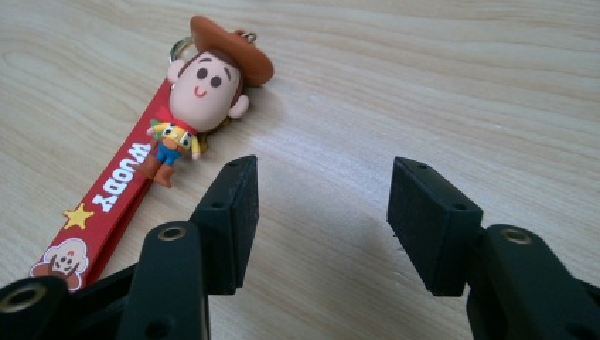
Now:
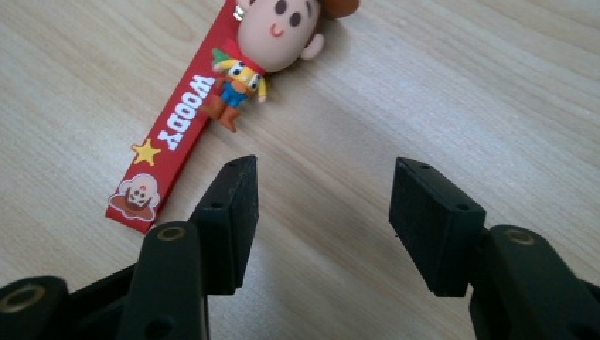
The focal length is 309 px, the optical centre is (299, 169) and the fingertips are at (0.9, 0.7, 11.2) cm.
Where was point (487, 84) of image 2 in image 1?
[403, 116]
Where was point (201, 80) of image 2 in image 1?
[139, 147]
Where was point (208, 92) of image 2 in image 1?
[146, 157]
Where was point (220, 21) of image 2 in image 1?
[156, 99]
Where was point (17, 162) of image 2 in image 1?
out of view
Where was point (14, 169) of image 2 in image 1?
out of view
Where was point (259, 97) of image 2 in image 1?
[193, 153]
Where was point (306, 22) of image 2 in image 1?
[227, 84]
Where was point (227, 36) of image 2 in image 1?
[160, 105]
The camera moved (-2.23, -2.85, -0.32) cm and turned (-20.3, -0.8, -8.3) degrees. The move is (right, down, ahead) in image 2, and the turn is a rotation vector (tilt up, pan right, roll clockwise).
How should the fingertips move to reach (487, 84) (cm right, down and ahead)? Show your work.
Same point in image 1: (403, 116)
Lens distortion: small
With the camera's turn undone = (403, 116) rotated by (20.3, 0.8, 8.3) degrees = (438, 10)
Disparity in y = 10 - 84 = -74 px
Pixels from centre = 10 - 169 = -159 px
Depth = (focal length * move down - pixels from centre * move ahead) / disparity = (309 * (-2.85) - (-159) * (-0.32)) / (-74) = (-880.65 - 50.88) / (-74) = -931.53 / (-74) = 12.6 cm
Right of the camera = (x - centre x) * depth / focal length = (487 - 299) * 12.6 / 309 = 7.7 cm
Down from the camera = (y - centre y) * depth / focal length = (84 - 169) * 12.6 / 309 = -3.5 cm
From the fingertips = (right, down, depth) - fingertips = (7.7, -3.5, 12.6) - (0.9, 0.7, 11.2) = (6.8, -4.2, 1.4) cm
Is that point where the fingertips would close? no
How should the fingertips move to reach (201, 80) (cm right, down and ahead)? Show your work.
Same point in image 1: (139, 147)
Lens distortion: small
With the camera's turn undone = (139, 147) rotated by (20.3, 0.8, 8.3) degrees = (141, 4)
Disparity in y = 4 - 80 = -76 px
Pixels from centre = 4 - 169 = -165 px
Depth = (focal length * move down - pixels from centre * move ahead) / disparity = (309 * (-2.85) - (-165) * (-0.32)) / (-76) = (-880.65 - 52.8) / (-76) = -933.45 / (-76) = 12.3 cm
Right of the camera = (x - centre x) * depth / focal length = (201 - 299) * 12.3 / 309 = -3.9 cm
Down from the camera = (y - centre y) * depth / focal length = (80 - 169) * 12.3 / 309 = -3.5 cm
From the fingertips = (right, down, depth) - fingertips = (-3.9, -3.5, 12.3) - (0.9, 0.7, 11.2) = (-4.8, -4.2, 1.1) cm
Is that point where the fingertips would close? no
